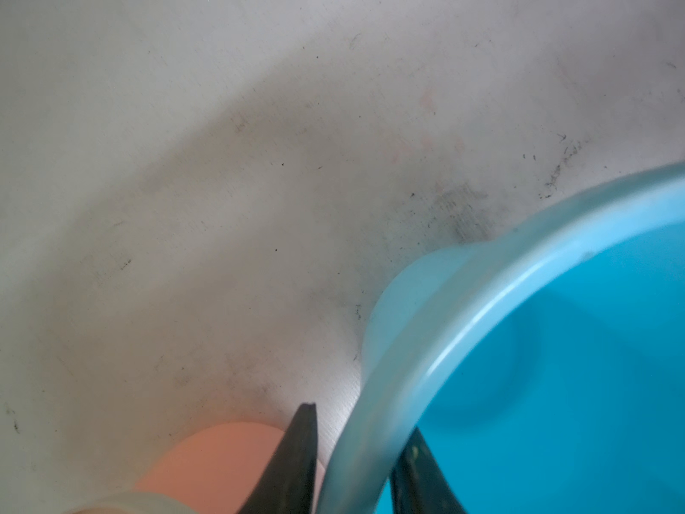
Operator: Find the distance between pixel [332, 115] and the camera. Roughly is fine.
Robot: It's 23 cm away.
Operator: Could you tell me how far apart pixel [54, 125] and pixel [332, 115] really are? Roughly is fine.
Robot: 22 cm
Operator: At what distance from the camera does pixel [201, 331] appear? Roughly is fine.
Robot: 25 cm from the camera.
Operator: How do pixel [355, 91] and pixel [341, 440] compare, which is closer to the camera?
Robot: The closer one is pixel [341, 440].
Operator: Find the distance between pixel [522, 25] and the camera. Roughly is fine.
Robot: The camera is 23 cm from pixel [522, 25].
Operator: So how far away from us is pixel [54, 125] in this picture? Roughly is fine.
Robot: It's about 24 cm away.
